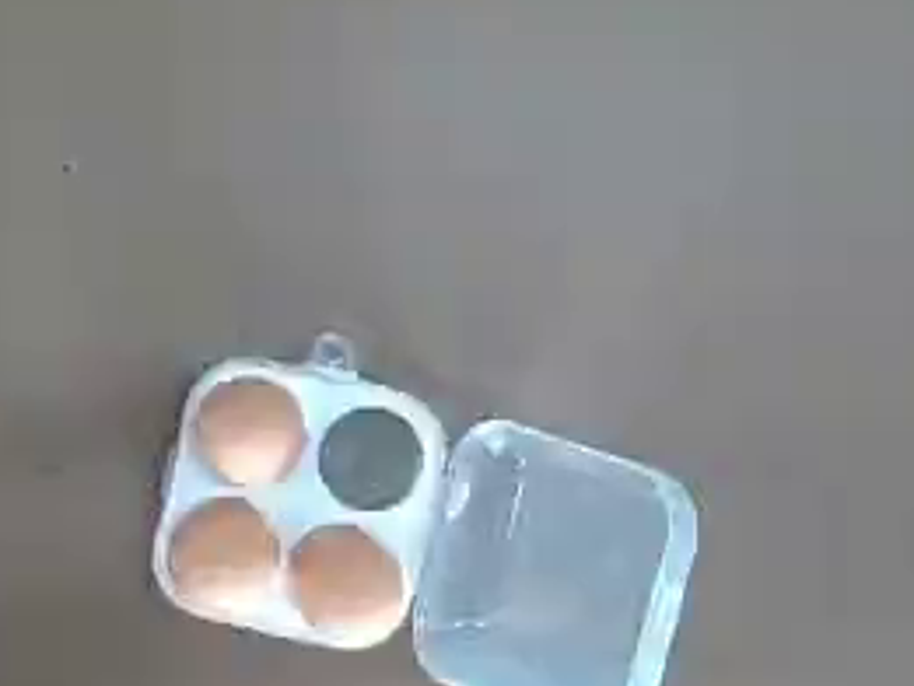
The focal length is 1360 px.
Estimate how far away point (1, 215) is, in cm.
54.2
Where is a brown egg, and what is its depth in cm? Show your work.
Location: (253, 435)
Endpoints: (236, 378), (262, 484)
Span in pixels = sqrt((262 - 236)^2 + (484 - 378)^2) = 109 px
Physical span ≈ 4.1 cm
Depth = focal length * physical span / span in pixels = 1360 * 4.1 / 109 = 51.2 cm
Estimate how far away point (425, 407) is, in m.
0.515
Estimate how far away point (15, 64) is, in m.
0.533
